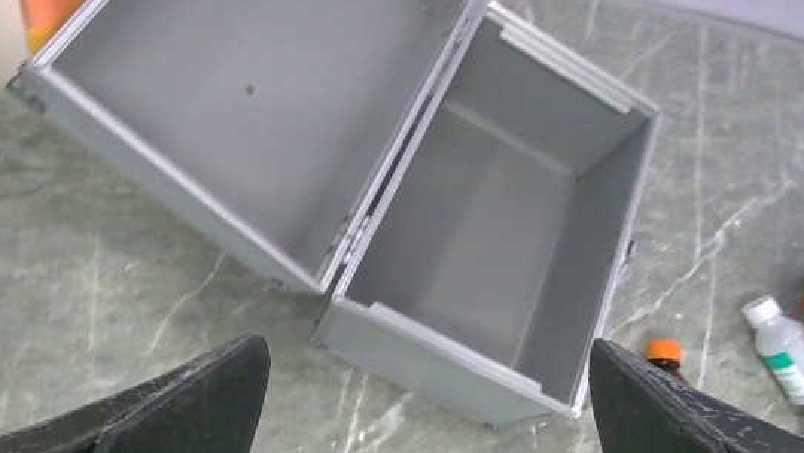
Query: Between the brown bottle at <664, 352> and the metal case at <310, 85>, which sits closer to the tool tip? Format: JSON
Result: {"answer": "metal case"}
